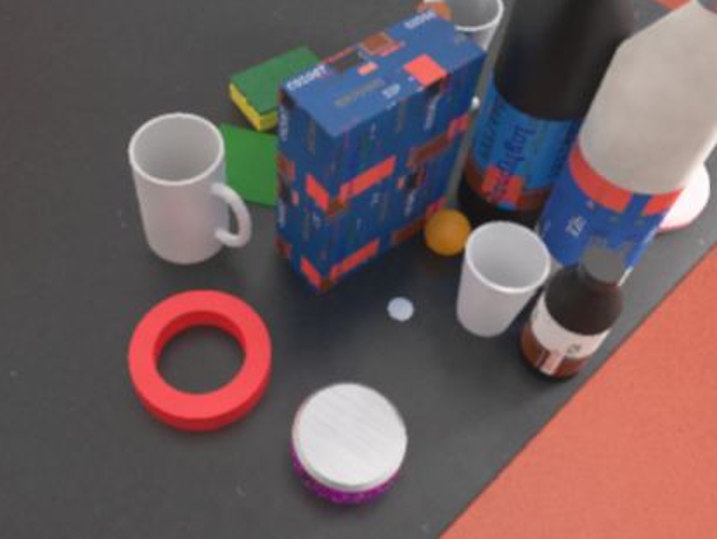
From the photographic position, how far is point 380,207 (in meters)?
0.671

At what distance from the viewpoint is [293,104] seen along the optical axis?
1.852 ft

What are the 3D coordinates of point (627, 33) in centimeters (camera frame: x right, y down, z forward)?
(19.1, -16.8, 58.5)

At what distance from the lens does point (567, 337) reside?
630mm

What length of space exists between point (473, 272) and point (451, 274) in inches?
4.10

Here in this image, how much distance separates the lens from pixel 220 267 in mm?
722

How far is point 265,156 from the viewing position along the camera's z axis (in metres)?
0.793

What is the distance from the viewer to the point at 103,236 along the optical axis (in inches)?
28.67

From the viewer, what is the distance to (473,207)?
0.760 meters

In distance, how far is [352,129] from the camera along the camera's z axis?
1.807 feet

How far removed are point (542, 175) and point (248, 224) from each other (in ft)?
0.830

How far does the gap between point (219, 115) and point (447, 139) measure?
27.3 centimetres

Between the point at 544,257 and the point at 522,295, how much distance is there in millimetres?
39

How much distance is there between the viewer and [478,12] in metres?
0.829

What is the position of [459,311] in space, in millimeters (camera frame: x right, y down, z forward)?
(86, 35, 708)

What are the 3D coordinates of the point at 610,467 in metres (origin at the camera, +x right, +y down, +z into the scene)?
(0.492, 0.386, 1.670)
